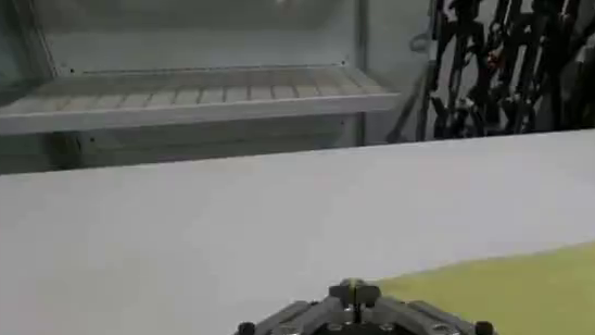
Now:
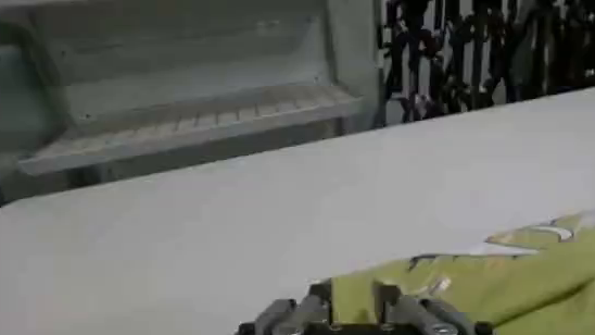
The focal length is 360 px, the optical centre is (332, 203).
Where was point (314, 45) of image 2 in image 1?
[345, 23]
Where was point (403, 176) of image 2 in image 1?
[495, 225]
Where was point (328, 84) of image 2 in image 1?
[356, 71]
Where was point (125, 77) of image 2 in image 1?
[122, 32]
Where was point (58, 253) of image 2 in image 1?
out of view
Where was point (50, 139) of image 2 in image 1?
[21, 93]
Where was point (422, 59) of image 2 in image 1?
[469, 56]
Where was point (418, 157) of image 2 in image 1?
[507, 193]
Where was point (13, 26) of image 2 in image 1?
out of view
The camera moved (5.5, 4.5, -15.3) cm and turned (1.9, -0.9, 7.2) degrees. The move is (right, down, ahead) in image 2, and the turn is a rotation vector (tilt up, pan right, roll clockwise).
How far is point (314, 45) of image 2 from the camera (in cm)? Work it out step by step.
Match in image 1: (345, 23)
Lens distortion: small
Without the rotation = (345, 23) rotated by (-1.9, 0.9, -7.2) degrees = (329, 37)
Shift in x = 329 - 314 = 15 px
Pixels from centre = 329 - 332 = -3 px
Depth = (focal length * move right - pixels from centre * move ahead) / shift = (360 * 5.5 - (-3) * (-15.3)) / 15 = (1980 - 45.9) / 15 = 1934.1 / 15 = 128.9 cm
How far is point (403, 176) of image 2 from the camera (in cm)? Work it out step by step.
Match in image 1: (495, 225)
Lens distortion: small
Without the rotation = (495, 225) rotated by (-1.9, 0.9, -7.2) degrees = (504, 216)
Shift in x = 504 - 403 = 101 px
Pixels from centre = 504 - 332 = 172 px
Depth = (focal length * move right - pixels from centre * move ahead) / shift = (360 * 5.5 - 172 * (-15.3)) / 101 = (1980 - (-2631.6)) / 101 = 4611.6 / 101 = 45.7 cm
